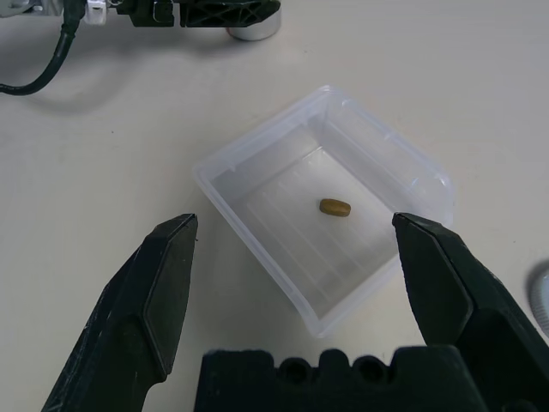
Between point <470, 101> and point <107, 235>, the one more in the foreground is point <107, 235>.
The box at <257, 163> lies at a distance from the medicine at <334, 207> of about 63 millimeters.
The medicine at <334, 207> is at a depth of 208 millimeters.
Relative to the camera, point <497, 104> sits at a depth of 263 millimeters.
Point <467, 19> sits 326 millimeters from the camera.
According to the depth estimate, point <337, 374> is 61 millimeters from the camera.
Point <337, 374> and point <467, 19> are 384 millimeters apart.
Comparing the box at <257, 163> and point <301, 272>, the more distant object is the box at <257, 163>.
